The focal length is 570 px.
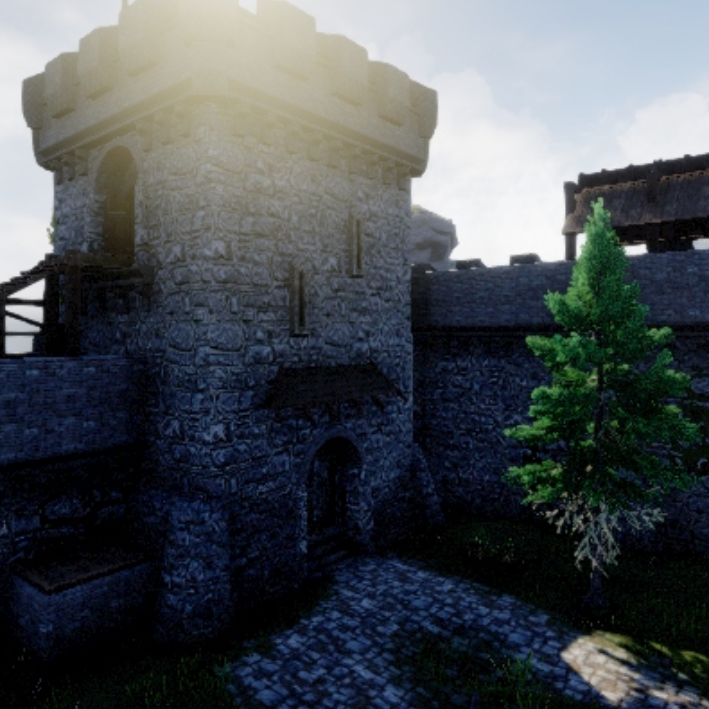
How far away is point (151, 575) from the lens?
15.4 metres

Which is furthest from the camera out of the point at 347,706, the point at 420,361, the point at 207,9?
the point at 420,361

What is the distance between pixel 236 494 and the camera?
16.0 meters

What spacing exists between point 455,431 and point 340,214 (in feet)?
40.2

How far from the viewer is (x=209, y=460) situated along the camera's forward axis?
15452 millimetres

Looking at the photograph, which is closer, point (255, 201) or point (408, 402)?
point (255, 201)

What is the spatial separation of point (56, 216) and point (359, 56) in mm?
12545

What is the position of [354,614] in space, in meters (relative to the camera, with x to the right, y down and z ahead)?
(-0.03, 6.73, 15.54)

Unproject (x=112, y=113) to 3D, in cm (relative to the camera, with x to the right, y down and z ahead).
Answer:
(-756, -751, 1714)

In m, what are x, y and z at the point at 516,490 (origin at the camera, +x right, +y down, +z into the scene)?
(6.78, 5.67, 25.00)

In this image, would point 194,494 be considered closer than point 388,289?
Yes

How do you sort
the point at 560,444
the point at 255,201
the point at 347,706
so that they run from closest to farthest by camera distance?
the point at 347,706, the point at 255,201, the point at 560,444

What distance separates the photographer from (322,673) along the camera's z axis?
506 inches

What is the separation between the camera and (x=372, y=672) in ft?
42.8

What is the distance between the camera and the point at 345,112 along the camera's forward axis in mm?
18490

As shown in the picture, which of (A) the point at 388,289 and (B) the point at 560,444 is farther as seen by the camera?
(B) the point at 560,444

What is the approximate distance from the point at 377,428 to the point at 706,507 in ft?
38.0

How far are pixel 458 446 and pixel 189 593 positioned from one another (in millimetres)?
15080

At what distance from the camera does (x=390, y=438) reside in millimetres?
21695

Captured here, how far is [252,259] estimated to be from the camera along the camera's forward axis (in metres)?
16.2

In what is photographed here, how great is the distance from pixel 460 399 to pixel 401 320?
20.5 ft

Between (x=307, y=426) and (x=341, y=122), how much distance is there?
988cm

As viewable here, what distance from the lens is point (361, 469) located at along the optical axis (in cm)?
2031
